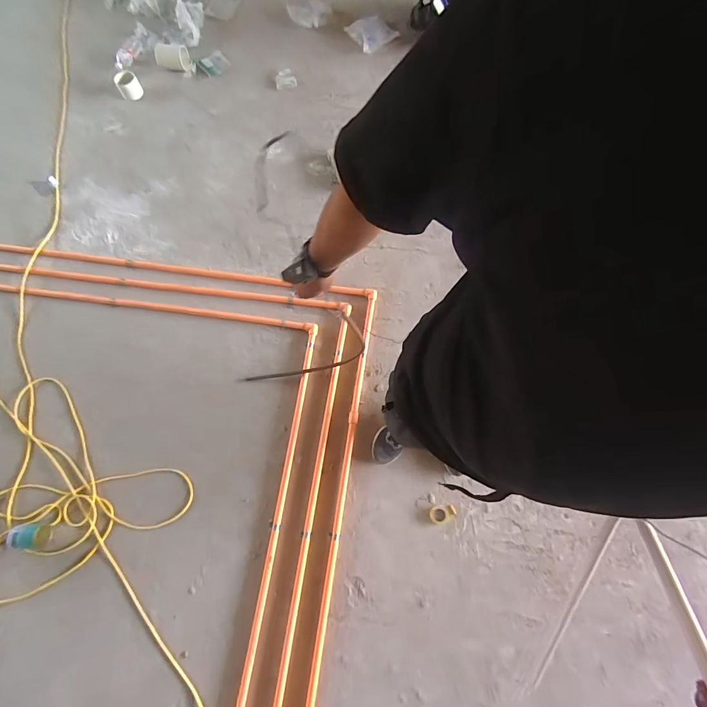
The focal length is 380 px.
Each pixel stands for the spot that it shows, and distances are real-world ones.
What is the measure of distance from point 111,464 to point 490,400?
1.506 metres

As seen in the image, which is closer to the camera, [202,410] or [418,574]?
[418,574]

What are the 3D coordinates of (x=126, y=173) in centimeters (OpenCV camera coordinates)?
(-108.9, -86.6, 183.4)

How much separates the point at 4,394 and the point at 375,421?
1.481 metres

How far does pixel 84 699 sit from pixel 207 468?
742 millimetres

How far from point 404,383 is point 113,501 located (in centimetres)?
135.2

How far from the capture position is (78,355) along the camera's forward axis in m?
1.578

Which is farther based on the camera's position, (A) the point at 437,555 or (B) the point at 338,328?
(B) the point at 338,328

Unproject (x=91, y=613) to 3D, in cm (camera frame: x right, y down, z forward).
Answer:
(-87.2, 86.8, 127.3)

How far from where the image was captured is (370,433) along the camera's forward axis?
1.458 m

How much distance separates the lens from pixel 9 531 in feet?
4.423

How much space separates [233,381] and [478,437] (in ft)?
4.116

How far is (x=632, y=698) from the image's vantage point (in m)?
1.177

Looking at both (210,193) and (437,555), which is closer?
(437,555)

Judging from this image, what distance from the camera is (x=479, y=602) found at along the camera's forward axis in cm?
128.6

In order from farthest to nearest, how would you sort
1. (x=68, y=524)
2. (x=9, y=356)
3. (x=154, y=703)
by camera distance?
(x=9, y=356), (x=68, y=524), (x=154, y=703)

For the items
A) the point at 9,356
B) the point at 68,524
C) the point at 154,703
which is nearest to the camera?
the point at 154,703

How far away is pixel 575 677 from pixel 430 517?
622 mm

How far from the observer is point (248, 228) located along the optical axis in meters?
1.735

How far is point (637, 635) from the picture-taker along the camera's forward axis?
1.226 meters

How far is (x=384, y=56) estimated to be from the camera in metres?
2.148

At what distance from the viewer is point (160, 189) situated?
1809 mm

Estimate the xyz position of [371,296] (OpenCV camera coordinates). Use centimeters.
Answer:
(7.9, -24.4, 163.3)
